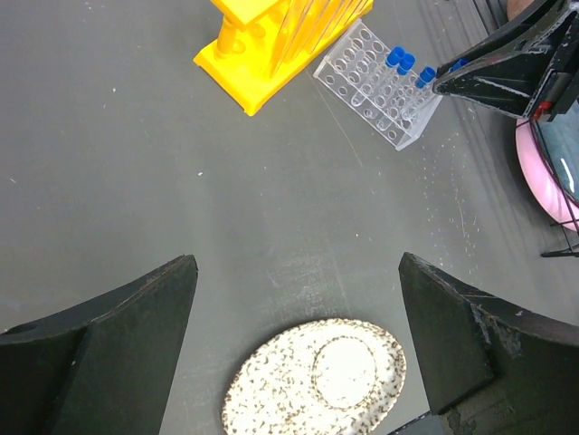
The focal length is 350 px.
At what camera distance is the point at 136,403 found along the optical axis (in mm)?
96

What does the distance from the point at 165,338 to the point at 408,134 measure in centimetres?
35.8

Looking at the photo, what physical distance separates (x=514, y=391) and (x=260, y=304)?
0.266 meters

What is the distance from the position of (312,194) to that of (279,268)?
0.277 feet

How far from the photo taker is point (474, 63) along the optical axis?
0.292m

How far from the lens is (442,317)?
104mm

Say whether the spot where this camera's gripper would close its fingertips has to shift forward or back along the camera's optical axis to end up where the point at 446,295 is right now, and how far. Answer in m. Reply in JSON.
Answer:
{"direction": "back", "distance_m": 0.049}

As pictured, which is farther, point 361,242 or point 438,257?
point 438,257

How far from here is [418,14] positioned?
47.8 centimetres

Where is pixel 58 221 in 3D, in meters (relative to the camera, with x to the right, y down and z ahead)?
(-0.188, 0.003, 0.279)

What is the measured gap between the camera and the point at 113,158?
0.304 m

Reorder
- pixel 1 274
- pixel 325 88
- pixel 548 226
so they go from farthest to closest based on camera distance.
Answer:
pixel 548 226
pixel 325 88
pixel 1 274

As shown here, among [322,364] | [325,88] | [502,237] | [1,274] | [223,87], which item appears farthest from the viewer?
[502,237]

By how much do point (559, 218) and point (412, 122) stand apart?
0.754 feet

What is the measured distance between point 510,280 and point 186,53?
1.482 ft

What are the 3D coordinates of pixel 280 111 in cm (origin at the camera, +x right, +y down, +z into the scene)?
(-1.5, -11.2, 37.1)

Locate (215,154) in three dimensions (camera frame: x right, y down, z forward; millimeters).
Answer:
(-75, -60, 337)

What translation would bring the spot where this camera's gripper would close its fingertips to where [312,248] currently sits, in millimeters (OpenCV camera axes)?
(17, 11, 201)

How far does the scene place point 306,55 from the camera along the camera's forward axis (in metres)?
0.380

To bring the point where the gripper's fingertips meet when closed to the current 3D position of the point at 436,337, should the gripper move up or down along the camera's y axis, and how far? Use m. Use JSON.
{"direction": "down", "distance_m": 0.018}

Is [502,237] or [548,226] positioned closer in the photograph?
[502,237]

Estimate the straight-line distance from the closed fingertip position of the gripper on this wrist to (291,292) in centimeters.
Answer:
19.1

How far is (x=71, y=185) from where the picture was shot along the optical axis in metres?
0.288

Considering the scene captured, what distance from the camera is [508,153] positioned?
1.576 feet

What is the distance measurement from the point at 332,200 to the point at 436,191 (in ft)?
0.462

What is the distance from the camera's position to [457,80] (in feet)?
1.009

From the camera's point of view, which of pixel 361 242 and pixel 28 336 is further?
pixel 361 242
